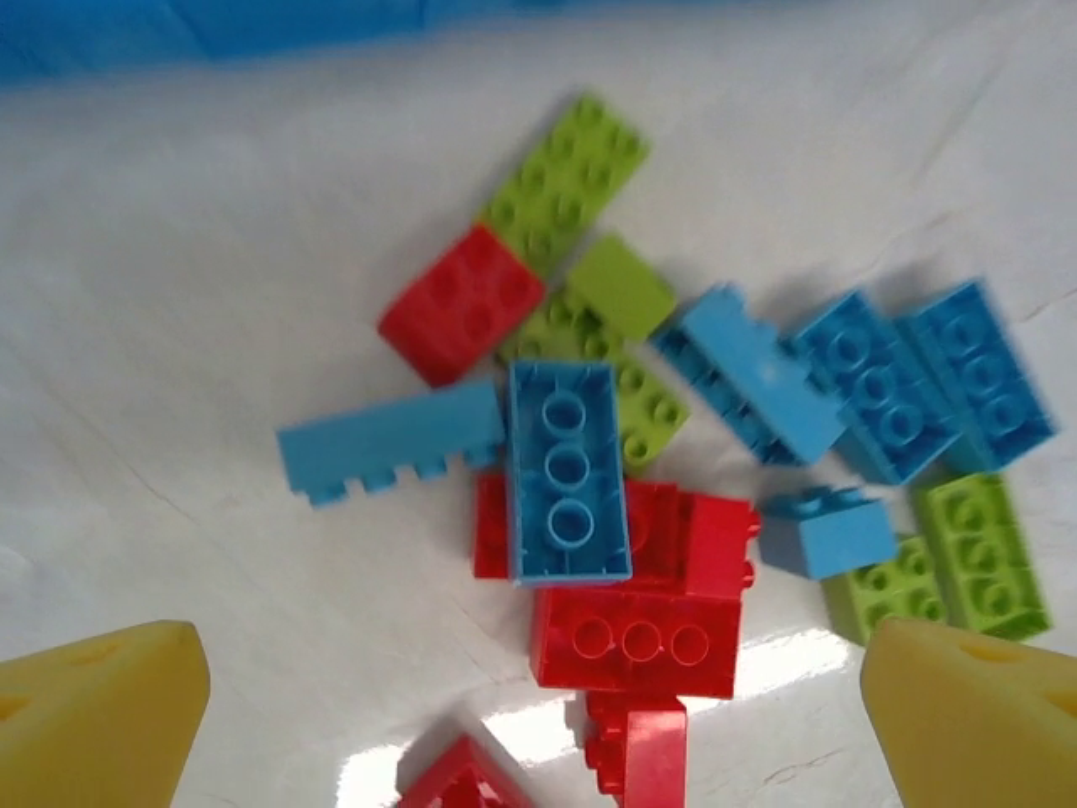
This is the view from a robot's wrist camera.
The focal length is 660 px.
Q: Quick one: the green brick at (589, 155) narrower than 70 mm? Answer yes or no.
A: yes
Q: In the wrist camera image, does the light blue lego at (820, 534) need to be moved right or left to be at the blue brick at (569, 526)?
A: left
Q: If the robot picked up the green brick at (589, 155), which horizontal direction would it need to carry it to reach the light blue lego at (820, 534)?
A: right
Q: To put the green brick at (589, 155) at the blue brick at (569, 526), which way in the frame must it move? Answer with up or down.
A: down
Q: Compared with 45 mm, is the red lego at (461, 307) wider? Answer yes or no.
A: no
